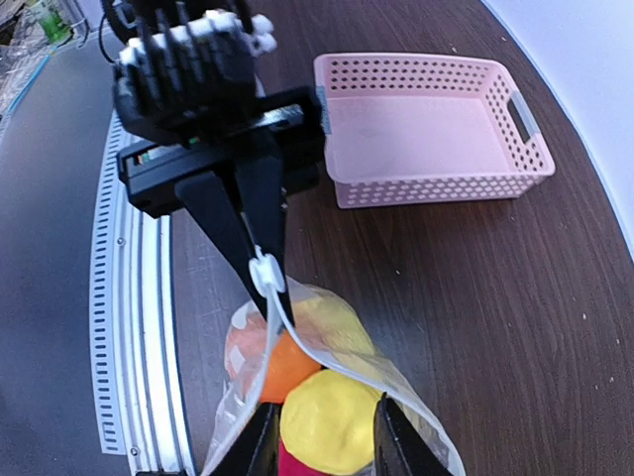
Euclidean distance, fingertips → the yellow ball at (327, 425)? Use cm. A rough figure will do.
around 10 cm
